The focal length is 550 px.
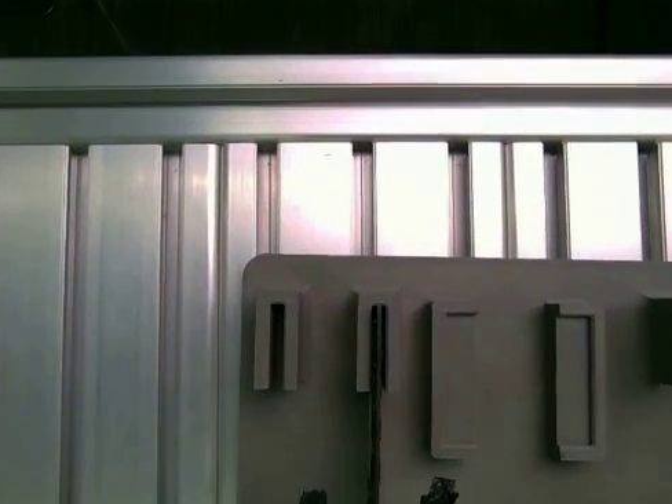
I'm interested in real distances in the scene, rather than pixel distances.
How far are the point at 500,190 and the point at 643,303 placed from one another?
72 mm

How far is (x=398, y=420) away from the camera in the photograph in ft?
0.69

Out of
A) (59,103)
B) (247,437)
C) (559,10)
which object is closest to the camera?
(247,437)

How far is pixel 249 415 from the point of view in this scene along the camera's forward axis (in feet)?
0.69

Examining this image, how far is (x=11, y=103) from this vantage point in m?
0.23

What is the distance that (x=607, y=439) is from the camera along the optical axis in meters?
0.21

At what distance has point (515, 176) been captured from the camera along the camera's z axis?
0.746ft

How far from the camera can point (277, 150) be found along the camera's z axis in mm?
228

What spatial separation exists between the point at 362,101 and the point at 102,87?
0.11 metres

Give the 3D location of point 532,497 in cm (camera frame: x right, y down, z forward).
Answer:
(7.6, 9.6, 20.9)

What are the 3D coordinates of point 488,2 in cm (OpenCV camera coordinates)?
(30.1, -49.4, 108.9)

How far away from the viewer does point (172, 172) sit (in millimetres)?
228

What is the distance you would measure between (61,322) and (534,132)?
0.690 ft

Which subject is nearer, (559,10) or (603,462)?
(603,462)

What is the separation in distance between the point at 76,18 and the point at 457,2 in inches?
29.88

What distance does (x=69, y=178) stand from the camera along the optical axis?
8.90 inches

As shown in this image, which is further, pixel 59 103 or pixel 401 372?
pixel 59 103

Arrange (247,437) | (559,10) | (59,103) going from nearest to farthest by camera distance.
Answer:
(247,437)
(59,103)
(559,10)

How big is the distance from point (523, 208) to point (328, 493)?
0.455 ft

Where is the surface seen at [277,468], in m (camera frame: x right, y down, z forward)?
(-0.023, 0.084, 0.208)

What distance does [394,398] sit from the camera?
0.21m

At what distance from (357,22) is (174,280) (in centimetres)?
98.3

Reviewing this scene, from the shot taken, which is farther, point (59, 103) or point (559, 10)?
point (559, 10)
